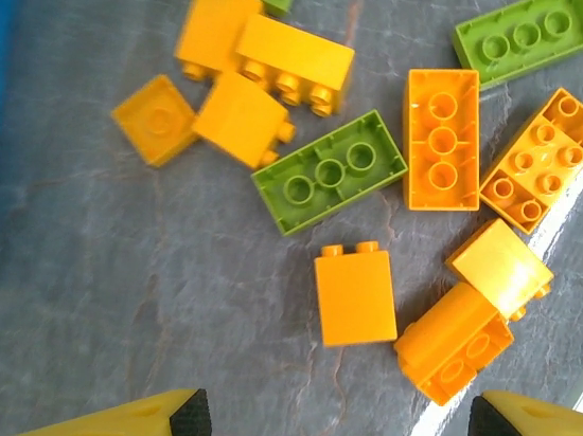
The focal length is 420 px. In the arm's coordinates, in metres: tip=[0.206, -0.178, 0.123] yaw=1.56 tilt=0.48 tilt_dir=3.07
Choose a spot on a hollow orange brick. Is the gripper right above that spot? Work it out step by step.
Hollow orange brick: pixel (533, 171)
Spot straight below the gripper: (335, 341)
Offset right in the image ≈ 0.092 m
Offset up in the image ≈ 0.074 m
Image right, in the arm's axes = (cos(yaw), sin(yaw)) = (cos(1.56), sin(1.56)) = (0.011, 1.000)
Image up, in the arm's axes = (-sin(yaw), cos(yaw)) = (-1.000, 0.011)
Move = offset right × image right + offset up × image up = 0.092 × (0.011, 1.000) + 0.074 × (-1.000, 0.011) = (-0.073, 0.093) m
Target = tip + move = (0.206, -0.178) + (-0.073, 0.093) = (0.133, -0.085) m
Length of the move = √((-0.073)² + 0.093²) = 0.118 m
Lined up (within 0.02 m)? 0.118 ≥ 0.02, so no
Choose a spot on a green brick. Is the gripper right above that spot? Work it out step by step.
Green brick: pixel (356, 159)
Spot straight below the gripper: (335, 341)
Offset right in the image ≈ 0.011 m
Offset up in the image ≈ 0.083 m
Image right, in the arm's axes = (cos(yaw), sin(yaw)) = (cos(1.56), sin(1.56)) = (0.011, 1.000)
Image up, in the arm's axes = (-sin(yaw), cos(yaw)) = (-1.000, 0.011)
Move = offset right × image right + offset up × image up = 0.011 × (0.011, 1.000) + 0.083 × (-1.000, 0.011) = (-0.083, 0.012) m
Target = tip + move = (0.206, -0.178) + (-0.083, 0.012) = (0.123, -0.166) m
Length of the move = √((-0.083)² + 0.012²) = 0.084 m
Lined up (within 0.02 m)? 0.084 ≥ 0.02, so no
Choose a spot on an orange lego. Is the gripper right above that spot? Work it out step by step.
Orange lego: pixel (441, 95)
Spot straight below the gripper: (335, 341)
Offset right in the image ≈ 0.050 m
Offset up in the image ≈ 0.110 m
Image right, in the arm's axes = (cos(yaw), sin(yaw)) = (cos(1.56), sin(1.56)) = (0.011, 1.000)
Image up, in the arm's axes = (-sin(yaw), cos(yaw)) = (-1.000, 0.011)
Move = offset right × image right + offset up × image up = 0.050 × (0.011, 1.000) + 0.110 × (-1.000, 0.011) = (-0.109, 0.051) m
Target = tip + move = (0.206, -0.178) + (-0.109, 0.051) = (0.097, -0.127) m
Length of the move = √((-0.109)² + 0.051²) = 0.120 m
Lined up (within 0.02 m)? 0.120 ≥ 0.02, so no
